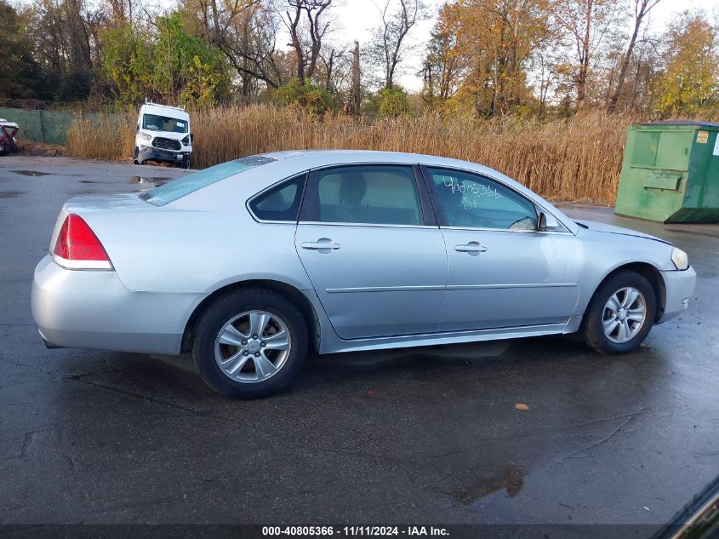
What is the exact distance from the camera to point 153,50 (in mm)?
34344

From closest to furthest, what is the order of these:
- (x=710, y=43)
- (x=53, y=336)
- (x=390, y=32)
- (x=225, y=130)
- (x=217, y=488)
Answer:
(x=217, y=488) → (x=53, y=336) → (x=225, y=130) → (x=710, y=43) → (x=390, y=32)

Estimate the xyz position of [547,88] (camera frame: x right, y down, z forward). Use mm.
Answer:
(11124, -10671, 36219)

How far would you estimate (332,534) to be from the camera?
2682mm

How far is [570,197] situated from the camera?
55.4 ft

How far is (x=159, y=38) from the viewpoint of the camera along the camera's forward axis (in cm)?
3269

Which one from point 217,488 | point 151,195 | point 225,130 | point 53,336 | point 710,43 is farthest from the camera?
point 710,43

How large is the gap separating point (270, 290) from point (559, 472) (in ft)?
6.52

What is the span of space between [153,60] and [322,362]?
33.8 m

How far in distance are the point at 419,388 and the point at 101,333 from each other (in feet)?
6.85

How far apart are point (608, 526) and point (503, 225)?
2.37 m

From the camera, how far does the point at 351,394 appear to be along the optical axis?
163 inches

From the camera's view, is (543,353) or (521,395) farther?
(543,353)

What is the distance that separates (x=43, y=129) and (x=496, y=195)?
3576cm

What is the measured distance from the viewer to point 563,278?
15.4ft

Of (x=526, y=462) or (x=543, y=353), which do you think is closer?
(x=526, y=462)

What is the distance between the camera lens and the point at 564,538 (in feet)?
8.89

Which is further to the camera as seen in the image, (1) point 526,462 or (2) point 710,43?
(2) point 710,43

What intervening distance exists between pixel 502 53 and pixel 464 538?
36.8 m

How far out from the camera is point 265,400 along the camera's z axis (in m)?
3.95

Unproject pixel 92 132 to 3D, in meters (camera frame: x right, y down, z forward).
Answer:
(-11.48, -5.89, 26.31)

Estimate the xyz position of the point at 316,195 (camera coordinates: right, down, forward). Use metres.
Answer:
(-0.29, -0.50, 4.11)

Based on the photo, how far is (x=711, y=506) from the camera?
4.42ft
